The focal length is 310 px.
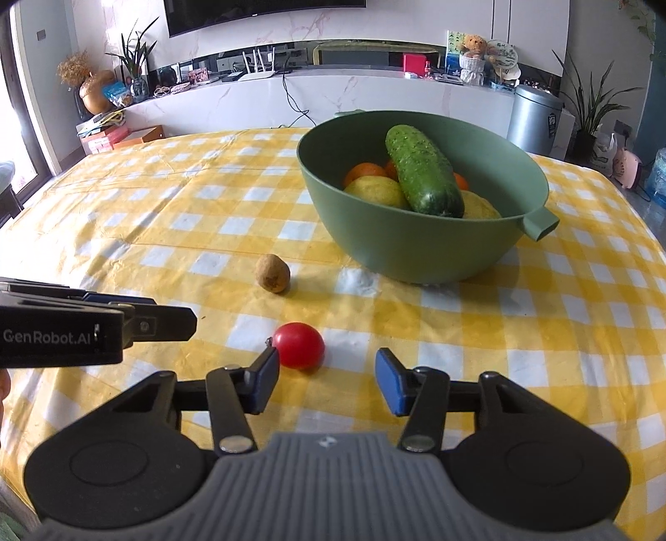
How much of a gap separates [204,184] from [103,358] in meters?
0.316

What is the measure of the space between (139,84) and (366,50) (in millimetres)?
1544

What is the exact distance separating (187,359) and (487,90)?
1714mm

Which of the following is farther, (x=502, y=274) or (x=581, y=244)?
(x=581, y=244)

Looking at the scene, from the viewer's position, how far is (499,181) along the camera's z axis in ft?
0.826

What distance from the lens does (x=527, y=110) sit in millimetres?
1052

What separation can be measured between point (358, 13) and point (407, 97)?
0.594m

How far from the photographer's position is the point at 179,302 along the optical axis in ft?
0.746

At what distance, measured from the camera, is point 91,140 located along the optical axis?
5.180 feet

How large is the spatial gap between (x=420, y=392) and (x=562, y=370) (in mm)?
164

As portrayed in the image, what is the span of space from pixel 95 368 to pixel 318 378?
0.173 meters

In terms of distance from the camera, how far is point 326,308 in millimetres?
217

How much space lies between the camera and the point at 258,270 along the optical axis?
217 millimetres

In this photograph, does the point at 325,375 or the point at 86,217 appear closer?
the point at 325,375

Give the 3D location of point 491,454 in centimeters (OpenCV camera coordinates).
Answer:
(3.2, 3.4, 4.9)

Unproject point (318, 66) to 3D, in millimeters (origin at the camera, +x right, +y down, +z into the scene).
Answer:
(-57, -1257, 1520)

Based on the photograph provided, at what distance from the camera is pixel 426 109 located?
1.385m

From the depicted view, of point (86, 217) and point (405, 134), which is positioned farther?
point (86, 217)

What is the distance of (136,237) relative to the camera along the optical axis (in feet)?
0.959

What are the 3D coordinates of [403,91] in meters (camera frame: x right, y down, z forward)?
(0.386, -0.960, 1.342)

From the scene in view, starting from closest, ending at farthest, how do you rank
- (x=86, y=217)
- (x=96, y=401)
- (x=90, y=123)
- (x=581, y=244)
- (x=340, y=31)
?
1. (x=96, y=401)
2. (x=581, y=244)
3. (x=86, y=217)
4. (x=340, y=31)
5. (x=90, y=123)

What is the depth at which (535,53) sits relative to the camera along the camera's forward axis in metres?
1.125

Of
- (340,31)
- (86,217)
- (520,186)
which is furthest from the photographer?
(340,31)
